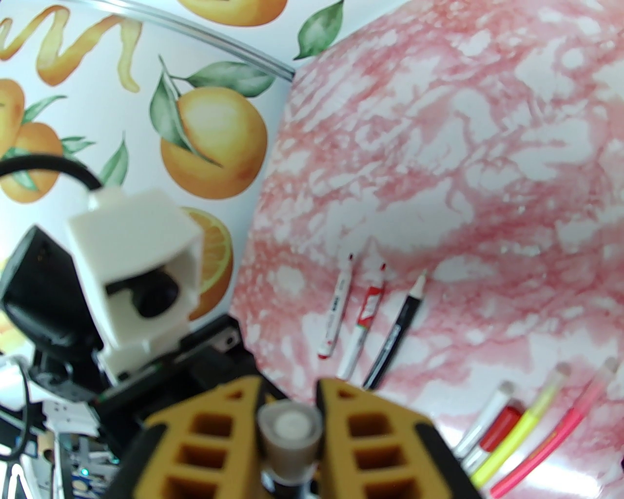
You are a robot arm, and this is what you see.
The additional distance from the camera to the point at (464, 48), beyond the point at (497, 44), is four centimetres.
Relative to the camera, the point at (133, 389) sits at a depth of twelve centimetres.
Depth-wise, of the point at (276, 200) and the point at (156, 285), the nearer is the point at (156, 285).
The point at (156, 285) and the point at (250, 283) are fifty-two centimetres apart.
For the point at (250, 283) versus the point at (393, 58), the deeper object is the point at (250, 283).
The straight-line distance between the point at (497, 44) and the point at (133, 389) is forty-three centimetres.
